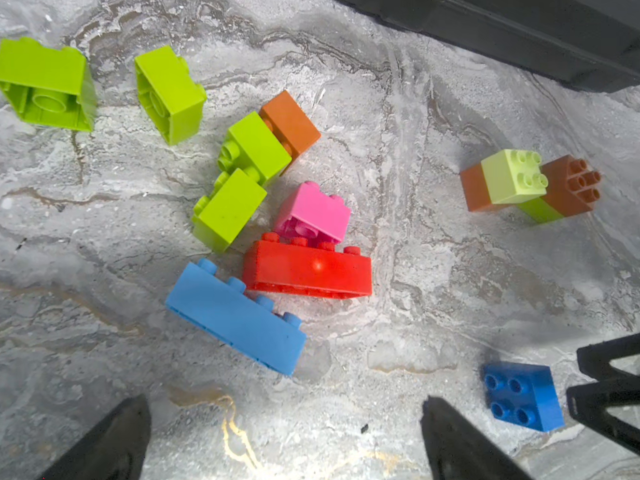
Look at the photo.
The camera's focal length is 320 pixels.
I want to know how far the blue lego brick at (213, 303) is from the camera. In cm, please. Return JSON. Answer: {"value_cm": 14.2}
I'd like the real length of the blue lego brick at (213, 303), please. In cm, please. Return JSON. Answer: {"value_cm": 6.3}
